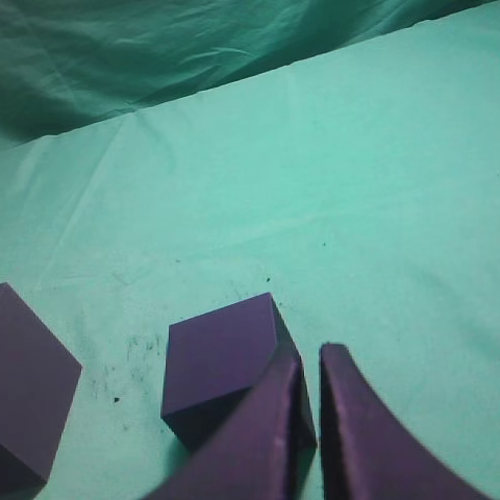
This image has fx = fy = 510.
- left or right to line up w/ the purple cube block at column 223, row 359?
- left
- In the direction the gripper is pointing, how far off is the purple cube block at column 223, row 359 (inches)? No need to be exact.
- 3 inches
